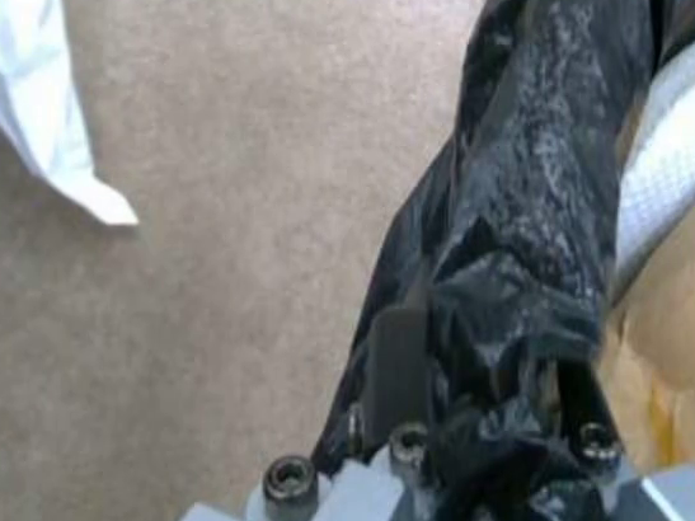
> What's the depth to point (276,311)?
It's about 51.8 centimetres away.
> Is it point (212,64) or point (130,270) that's closer to the camera?
Pretty sure it's point (130,270).
> need distance point (242,154) to point (127,15)
They're about 16.2 centimetres apart.
